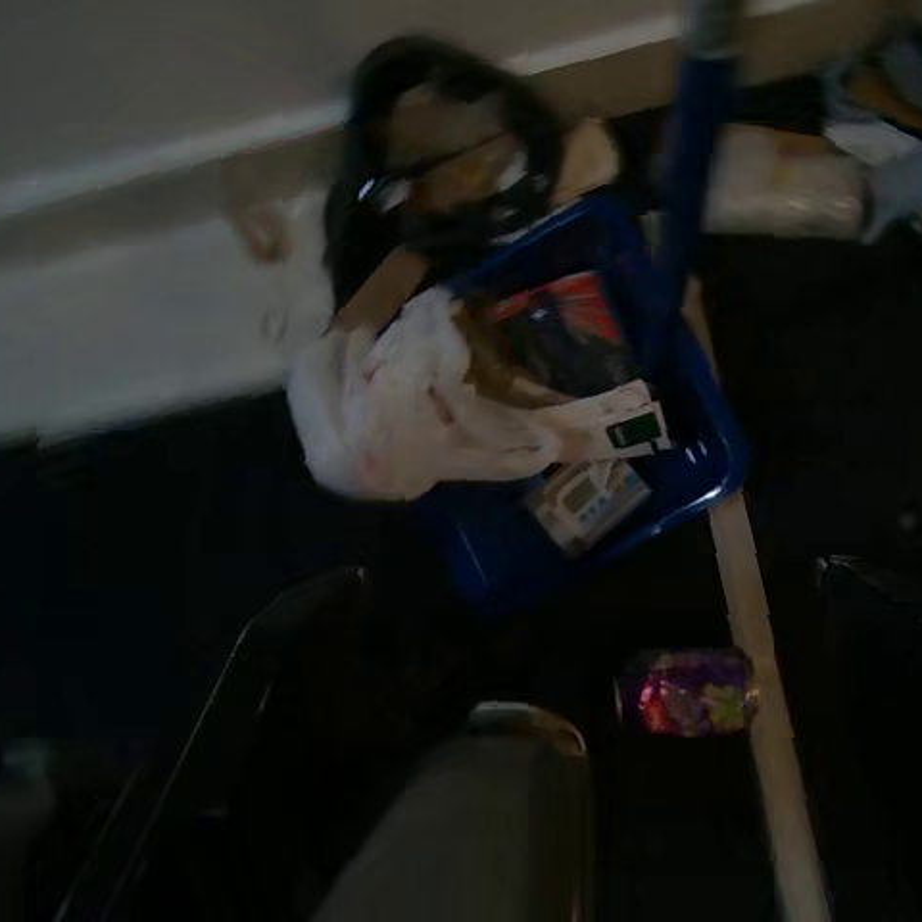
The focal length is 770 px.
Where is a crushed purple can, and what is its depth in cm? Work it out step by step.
Location: (675, 692)
Edges: (617, 695), (758, 691)
Size in the image = sqrt((758 - 617)^2 + (695 - 691)^2) = 141 px
Real size ≈ 10.5 cm
Distance = focal length * real size / size in the image = 770 * 10.5 / 141 = 57.3 cm
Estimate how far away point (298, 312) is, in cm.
75.3
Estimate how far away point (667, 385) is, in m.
0.60
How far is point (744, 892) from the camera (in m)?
0.60
